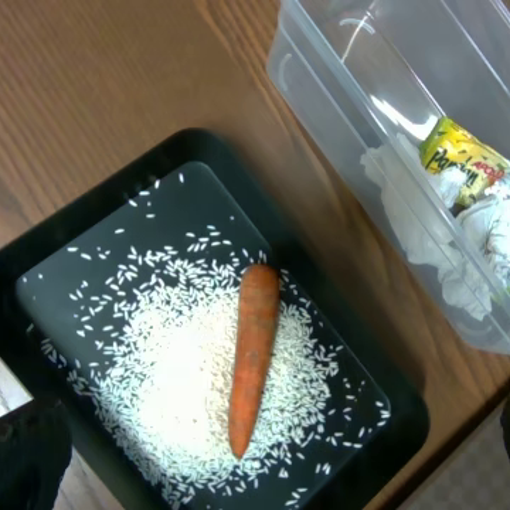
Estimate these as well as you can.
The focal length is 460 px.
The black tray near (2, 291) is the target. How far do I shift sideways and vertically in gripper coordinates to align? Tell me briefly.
Shift 18.3 cm left and 7.9 cm down.

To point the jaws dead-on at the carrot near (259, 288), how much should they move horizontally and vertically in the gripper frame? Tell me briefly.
Shift 1.6 cm left and 8.5 cm down.

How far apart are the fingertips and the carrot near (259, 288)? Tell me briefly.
About 21.9 cm from the carrot near (259, 288).

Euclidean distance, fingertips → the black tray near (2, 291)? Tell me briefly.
27.2 cm.

